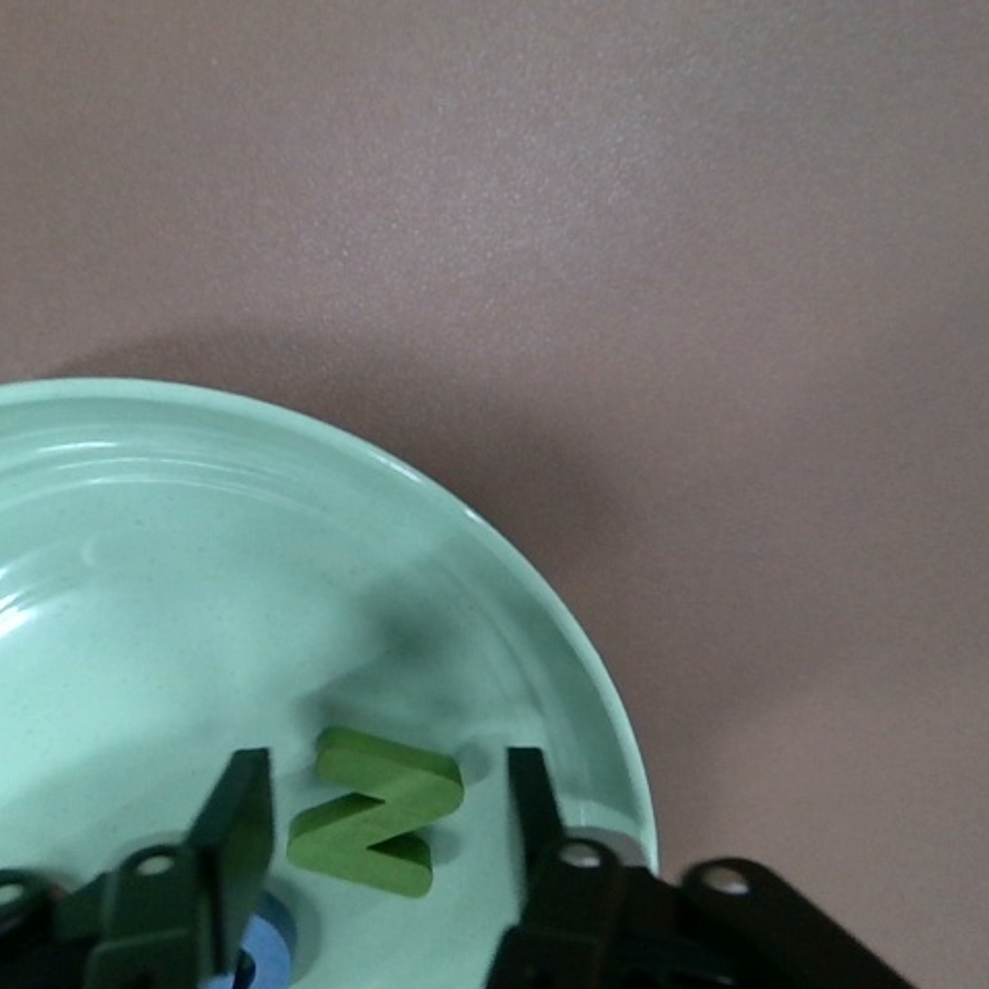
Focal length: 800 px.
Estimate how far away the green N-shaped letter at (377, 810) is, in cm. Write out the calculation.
Actual size: about 3.1 cm
Opposite edges: (357, 881), (396, 744)
Apparent size = sqrt((396 - 357)^2 + (881 - 744)^2) = 142 px
Distance = focal length * actual size / apparent size = 800 * 3.1 / 142 = 17.5 cm
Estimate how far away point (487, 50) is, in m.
0.148
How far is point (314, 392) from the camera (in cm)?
15.9
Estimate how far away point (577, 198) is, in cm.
15.3
